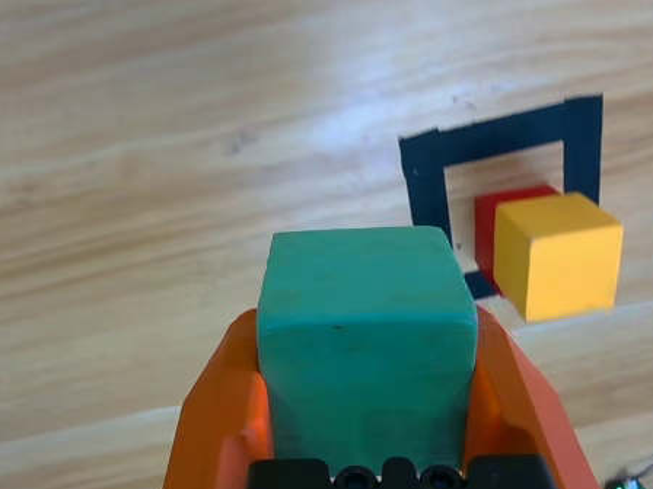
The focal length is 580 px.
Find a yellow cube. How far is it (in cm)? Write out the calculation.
Position in the image: (561, 252)
Opposite edges: (494, 257), (621, 257)
Apparent span = 621 - 494 = 127 px
Physical span ≈ 5.4 cm
Distance = focal length * physical span / apparent span = 580 * 5.4 / 127 = 24.7 cm
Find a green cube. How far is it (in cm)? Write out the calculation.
Position in the image: (365, 335)
Opposite edges: (259, 355), (477, 346)
Apparent span = sqrt((477 - 259)^2 + (355 - 346)^2) = 218 px
Physical span ≈ 4.1 cm
Distance = focal length * physical span / apparent span = 580 * 4.1 / 218 = 10.9 cm
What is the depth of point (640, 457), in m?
0.408
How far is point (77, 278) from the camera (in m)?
0.304
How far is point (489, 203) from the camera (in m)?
0.293
